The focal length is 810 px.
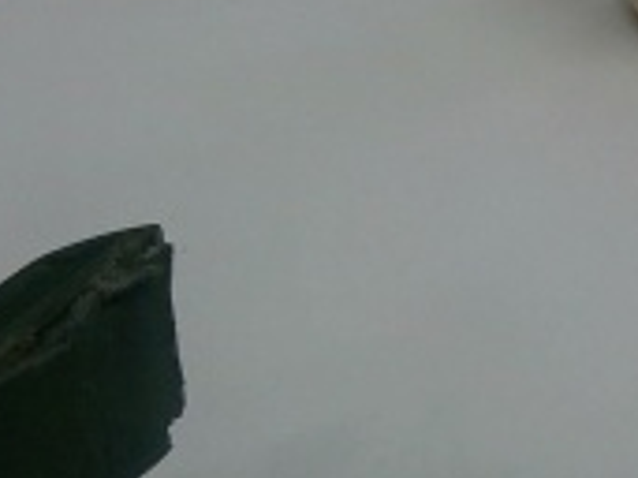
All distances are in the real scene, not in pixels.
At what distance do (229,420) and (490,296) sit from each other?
70 millimetres

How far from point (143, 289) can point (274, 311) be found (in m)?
0.129

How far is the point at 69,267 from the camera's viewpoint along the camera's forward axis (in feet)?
0.271

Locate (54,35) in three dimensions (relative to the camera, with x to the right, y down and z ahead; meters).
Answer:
(-0.096, -0.076, 0.329)

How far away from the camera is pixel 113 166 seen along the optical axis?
264 mm

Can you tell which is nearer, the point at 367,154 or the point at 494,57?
the point at 367,154

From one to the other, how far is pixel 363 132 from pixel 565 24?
0.343 feet

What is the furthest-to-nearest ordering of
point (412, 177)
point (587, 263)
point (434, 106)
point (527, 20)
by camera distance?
point (527, 20), point (434, 106), point (412, 177), point (587, 263)

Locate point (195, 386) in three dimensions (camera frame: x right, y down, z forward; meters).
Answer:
(-0.027, 0.034, 0.197)

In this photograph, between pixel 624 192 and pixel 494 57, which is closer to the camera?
pixel 624 192

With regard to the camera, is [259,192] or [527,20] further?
[527,20]

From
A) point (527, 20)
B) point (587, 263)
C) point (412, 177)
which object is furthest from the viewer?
point (527, 20)

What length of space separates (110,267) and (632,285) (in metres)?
0.157

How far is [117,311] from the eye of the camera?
0.081 m

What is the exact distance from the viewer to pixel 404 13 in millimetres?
324

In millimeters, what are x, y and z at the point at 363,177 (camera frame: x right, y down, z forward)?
(14, -19, 248)

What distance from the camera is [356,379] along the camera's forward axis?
0.193 meters

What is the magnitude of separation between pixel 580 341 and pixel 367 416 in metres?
0.055

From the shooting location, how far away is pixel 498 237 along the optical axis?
222 mm

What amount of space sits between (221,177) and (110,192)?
3.2 centimetres

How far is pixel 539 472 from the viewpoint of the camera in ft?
0.550

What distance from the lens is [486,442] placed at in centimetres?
17.5

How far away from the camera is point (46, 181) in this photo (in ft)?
0.860
